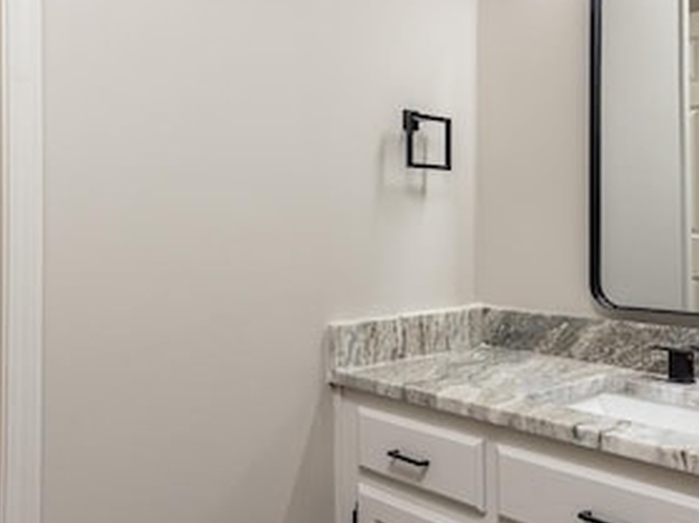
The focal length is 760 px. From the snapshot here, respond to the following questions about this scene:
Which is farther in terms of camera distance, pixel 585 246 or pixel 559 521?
pixel 585 246

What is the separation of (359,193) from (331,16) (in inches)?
15.6

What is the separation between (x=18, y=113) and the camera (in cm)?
115

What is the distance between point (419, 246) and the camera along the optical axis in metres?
1.93

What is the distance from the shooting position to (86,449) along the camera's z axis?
4.18 feet

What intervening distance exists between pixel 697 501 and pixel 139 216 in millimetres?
994

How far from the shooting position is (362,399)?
5.43ft

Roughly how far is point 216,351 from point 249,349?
0.27ft

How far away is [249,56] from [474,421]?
32.6 inches

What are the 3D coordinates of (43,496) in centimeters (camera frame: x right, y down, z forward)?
(-51, 40, 122)

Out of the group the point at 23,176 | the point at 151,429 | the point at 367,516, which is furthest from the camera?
the point at 367,516

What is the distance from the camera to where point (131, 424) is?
1.34m

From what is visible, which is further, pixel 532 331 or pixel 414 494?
pixel 532 331

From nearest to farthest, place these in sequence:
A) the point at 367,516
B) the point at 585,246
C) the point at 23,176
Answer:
1. the point at 23,176
2. the point at 367,516
3. the point at 585,246

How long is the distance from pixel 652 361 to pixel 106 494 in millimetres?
1225

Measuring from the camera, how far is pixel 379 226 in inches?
71.1

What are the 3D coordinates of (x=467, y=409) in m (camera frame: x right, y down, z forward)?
(0.21, 0.27, 1.44)

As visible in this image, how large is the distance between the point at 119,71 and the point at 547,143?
1.14m

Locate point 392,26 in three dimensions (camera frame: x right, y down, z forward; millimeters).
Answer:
(91, -555, 1820)

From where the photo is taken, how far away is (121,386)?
132 centimetres

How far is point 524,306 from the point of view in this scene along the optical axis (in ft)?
6.72

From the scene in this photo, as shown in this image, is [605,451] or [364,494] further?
[364,494]

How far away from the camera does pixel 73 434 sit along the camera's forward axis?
126cm
